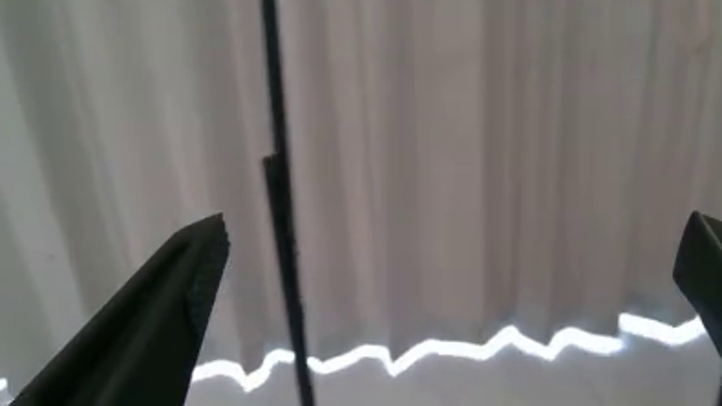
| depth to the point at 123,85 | 1.32 m |
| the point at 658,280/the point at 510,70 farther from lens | the point at 658,280 |
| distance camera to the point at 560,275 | 1.55 m |
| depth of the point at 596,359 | 1.47 m |
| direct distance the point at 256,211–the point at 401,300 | 0.43 m |
